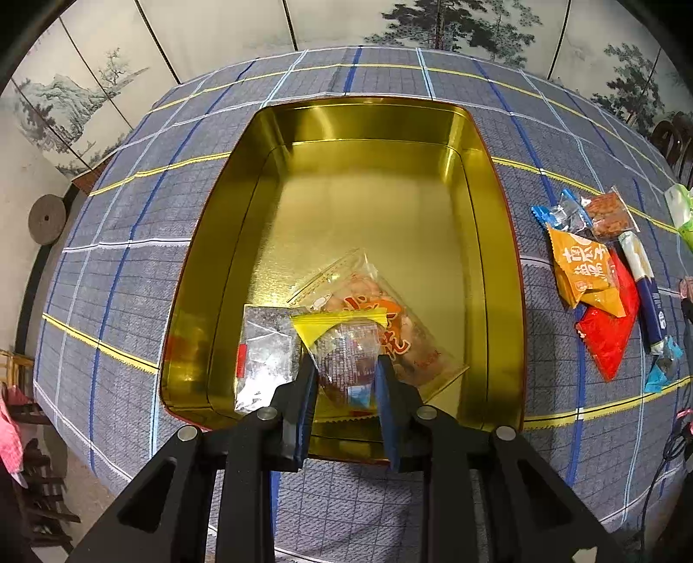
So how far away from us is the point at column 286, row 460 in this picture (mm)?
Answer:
~65mm
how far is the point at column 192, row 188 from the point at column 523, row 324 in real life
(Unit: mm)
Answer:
~291mm
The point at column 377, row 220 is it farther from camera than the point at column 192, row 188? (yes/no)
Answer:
no
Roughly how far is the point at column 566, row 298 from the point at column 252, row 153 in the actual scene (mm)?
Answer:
~255mm
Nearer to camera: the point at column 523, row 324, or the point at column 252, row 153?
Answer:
the point at column 523, row 324
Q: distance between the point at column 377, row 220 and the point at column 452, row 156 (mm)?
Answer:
~100mm
